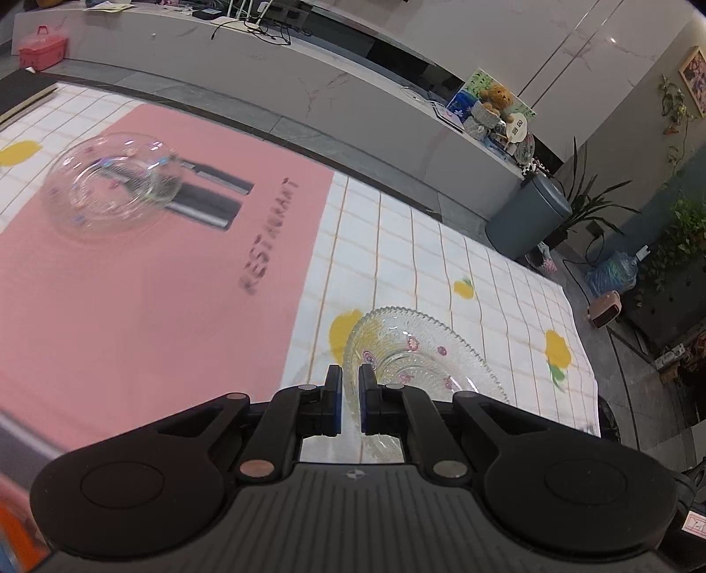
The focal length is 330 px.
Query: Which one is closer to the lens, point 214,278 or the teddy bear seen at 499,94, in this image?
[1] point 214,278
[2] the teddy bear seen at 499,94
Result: [1] point 214,278
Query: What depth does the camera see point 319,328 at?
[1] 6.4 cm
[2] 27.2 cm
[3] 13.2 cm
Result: [2] 27.2 cm
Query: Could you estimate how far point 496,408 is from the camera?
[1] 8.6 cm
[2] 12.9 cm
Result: [1] 8.6 cm
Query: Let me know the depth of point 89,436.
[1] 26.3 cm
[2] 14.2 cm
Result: [2] 14.2 cm
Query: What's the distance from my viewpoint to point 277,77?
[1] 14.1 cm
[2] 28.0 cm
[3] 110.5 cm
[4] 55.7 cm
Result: [3] 110.5 cm
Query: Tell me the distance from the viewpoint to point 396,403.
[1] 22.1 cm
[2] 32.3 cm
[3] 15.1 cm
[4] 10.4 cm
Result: [4] 10.4 cm
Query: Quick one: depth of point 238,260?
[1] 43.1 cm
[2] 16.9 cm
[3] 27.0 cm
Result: [3] 27.0 cm
